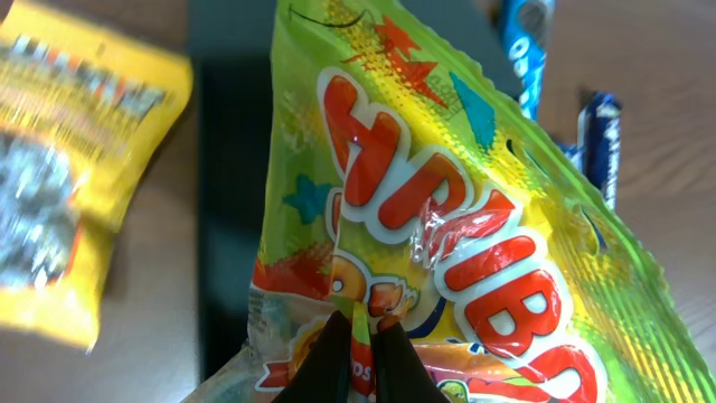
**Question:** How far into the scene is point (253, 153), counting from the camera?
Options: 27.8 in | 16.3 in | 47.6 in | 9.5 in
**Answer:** 9.5 in

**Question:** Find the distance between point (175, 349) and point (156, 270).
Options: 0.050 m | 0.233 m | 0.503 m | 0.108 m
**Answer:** 0.050 m

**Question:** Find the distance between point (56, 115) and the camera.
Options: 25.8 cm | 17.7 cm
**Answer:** 17.7 cm

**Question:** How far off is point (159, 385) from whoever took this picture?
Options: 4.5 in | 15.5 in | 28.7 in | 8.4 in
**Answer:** 8.4 in

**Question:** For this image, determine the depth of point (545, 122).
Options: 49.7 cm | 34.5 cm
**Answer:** 34.5 cm

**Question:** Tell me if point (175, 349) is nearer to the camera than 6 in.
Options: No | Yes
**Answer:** No

